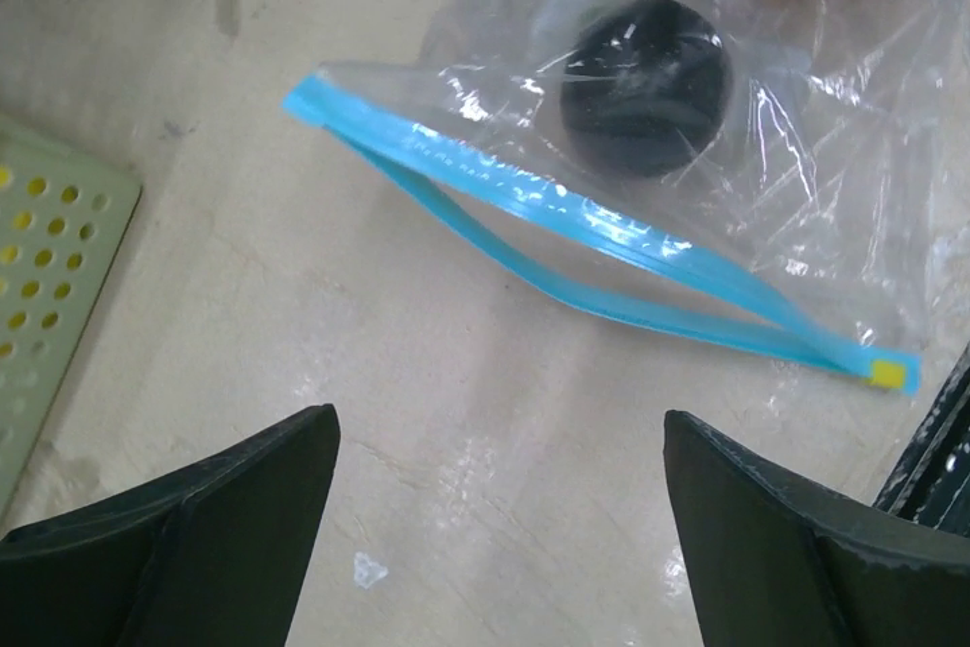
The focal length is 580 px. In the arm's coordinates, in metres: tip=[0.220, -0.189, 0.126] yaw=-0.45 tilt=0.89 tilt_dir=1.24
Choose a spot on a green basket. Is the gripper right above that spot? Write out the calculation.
Green basket: pixel (42, 205)
Going straight down, the gripper lands at: (547, 390)
Error right in the picture ~ -0.201 m
Error up in the picture ~ 0.076 m
Picture right, in the arm's axes = (cos(yaw), sin(yaw)) = (cos(-0.45), sin(-0.45)) = (0.900, -0.435)
Picture up, in the arm's axes = (-sin(yaw), cos(yaw)) = (0.435, 0.900)
Move = error right * picture right + error up * picture up = -0.201 * (0.900, -0.435) + 0.076 * (0.435, 0.900) = (-0.148, 0.156) m
Goal = tip + move = (0.220, -0.189) + (-0.148, 0.156) = (0.072, -0.033) m
Distance to move = sqrt((-0.148)**2 + 0.156**2) = 0.215 m
Lined up (within 0.02 m)? 0.215 >= 0.02, so no
